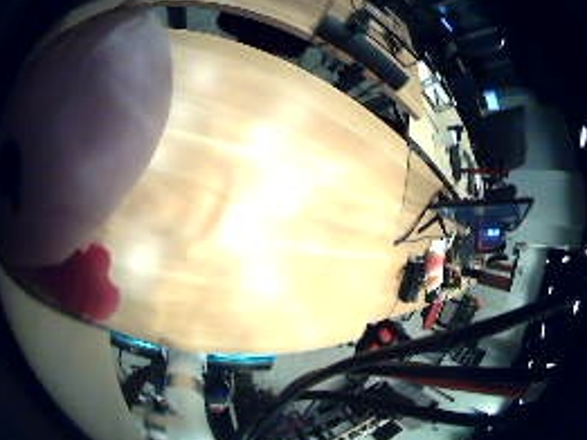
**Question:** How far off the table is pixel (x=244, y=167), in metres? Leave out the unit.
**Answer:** 0.000

